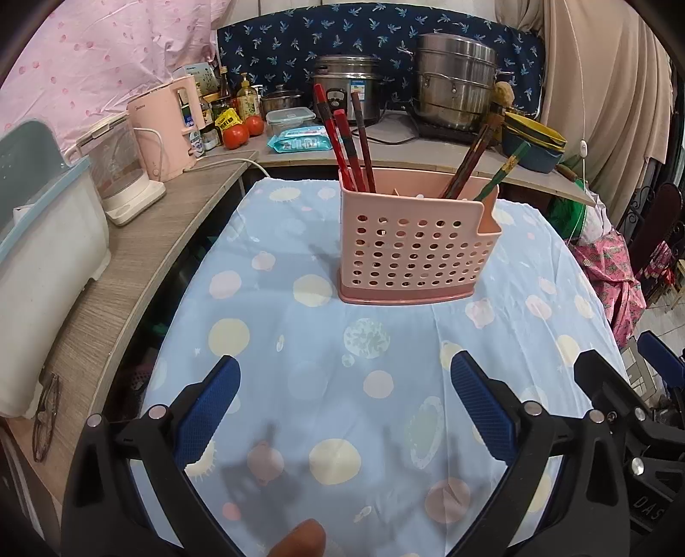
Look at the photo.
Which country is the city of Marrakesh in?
Marrakesh is in Morocco.

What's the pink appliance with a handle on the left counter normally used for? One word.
Boiling

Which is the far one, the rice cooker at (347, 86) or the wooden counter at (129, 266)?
the rice cooker

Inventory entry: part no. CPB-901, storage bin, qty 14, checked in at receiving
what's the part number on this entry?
The part number is CPB-901.

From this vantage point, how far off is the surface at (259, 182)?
55 centimeters

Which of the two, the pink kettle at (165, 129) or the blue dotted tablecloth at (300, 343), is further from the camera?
the pink kettle

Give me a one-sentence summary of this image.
A wide-angle gripper view of a kitchen, with a pink perforated basket of long-handled tools on a blue dotted tablecloth and pots and appliances on the counters around it.

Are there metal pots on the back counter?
Yes, there are.

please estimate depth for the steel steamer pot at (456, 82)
56 centimeters

